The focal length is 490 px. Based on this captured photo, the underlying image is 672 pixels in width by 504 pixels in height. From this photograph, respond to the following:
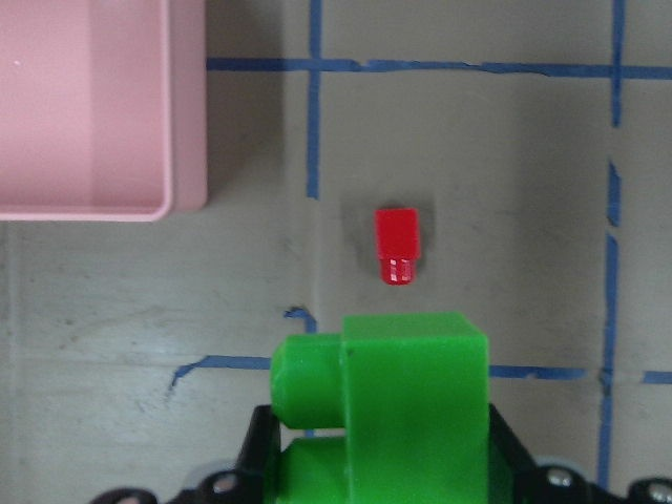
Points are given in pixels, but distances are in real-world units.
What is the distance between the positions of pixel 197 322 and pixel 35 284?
0.142 metres

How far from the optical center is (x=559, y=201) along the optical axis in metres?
0.386

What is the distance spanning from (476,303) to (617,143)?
0.548ft

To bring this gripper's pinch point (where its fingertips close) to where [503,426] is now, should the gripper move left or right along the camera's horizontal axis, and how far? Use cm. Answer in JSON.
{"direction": "right", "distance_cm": 3.4}

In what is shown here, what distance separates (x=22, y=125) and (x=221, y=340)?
240 mm

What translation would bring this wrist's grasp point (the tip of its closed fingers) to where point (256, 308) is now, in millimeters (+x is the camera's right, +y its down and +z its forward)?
(-79, -12, 241)

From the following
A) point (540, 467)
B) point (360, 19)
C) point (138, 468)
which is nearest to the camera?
point (540, 467)

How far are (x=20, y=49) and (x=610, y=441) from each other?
576 millimetres

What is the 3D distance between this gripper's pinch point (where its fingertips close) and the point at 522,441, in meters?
0.292

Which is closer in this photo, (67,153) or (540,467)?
(540,467)

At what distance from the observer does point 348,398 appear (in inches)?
5.03

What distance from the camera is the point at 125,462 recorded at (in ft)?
1.357

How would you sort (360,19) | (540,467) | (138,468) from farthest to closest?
1. (138,468)
2. (360,19)
3. (540,467)

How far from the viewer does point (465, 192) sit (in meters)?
0.388

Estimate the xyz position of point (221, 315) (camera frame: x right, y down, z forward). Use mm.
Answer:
(-97, 52, 403)

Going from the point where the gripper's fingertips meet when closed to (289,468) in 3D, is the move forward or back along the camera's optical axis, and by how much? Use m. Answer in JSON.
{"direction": "back", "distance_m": 0.023}

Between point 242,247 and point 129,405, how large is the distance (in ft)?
0.543

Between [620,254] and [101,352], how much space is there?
431mm

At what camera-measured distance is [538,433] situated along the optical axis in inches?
15.63

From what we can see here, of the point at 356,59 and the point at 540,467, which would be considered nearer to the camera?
the point at 540,467

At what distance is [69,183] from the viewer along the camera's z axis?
1.312ft

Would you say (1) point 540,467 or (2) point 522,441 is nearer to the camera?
(1) point 540,467

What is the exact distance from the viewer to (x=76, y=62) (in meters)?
0.394

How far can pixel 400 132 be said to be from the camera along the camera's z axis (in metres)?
0.387

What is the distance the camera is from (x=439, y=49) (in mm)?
383

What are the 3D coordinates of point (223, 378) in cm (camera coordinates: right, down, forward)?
(-9.6, 10.5, 40.6)

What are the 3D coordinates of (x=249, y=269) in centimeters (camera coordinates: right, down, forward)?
(-7.3, 1.4, 40.0)
